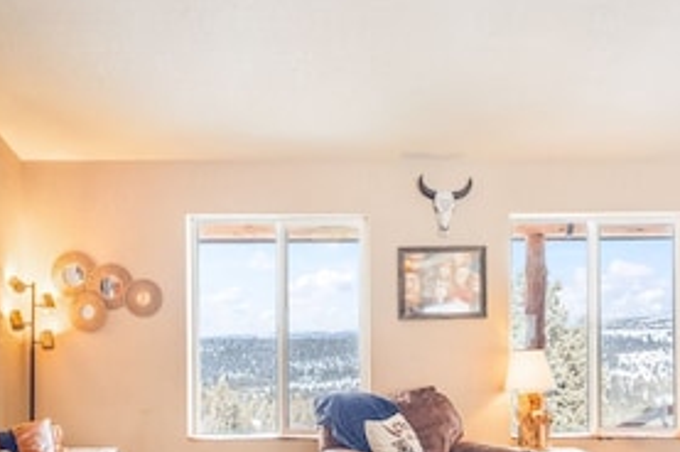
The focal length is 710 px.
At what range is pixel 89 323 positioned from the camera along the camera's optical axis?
4645 millimetres

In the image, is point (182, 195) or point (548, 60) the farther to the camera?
point (182, 195)

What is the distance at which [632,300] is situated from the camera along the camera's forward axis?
4709 mm

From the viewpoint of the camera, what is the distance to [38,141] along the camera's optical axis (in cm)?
466

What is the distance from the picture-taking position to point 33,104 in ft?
14.1

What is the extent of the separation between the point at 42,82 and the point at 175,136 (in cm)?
79

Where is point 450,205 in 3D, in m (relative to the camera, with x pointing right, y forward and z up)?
(0.72, 4.69, 0.11)

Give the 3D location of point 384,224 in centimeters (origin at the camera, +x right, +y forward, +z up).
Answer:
(30, 473, -1)

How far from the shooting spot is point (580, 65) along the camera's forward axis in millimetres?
3884

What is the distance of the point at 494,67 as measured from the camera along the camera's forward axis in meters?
3.92

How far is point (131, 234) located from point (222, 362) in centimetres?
102

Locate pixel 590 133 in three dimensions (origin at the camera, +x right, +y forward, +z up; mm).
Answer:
(1544, 4465, 542)

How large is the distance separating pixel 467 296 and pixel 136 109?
231 centimetres

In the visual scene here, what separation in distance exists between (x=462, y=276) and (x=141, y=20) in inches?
93.8

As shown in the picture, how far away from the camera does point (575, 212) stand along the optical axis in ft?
15.5

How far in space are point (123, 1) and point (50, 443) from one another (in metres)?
2.13

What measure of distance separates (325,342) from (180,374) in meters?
0.97

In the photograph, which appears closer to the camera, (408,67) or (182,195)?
(408,67)

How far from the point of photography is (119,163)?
4859 millimetres

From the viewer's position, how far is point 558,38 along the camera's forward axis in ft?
12.2
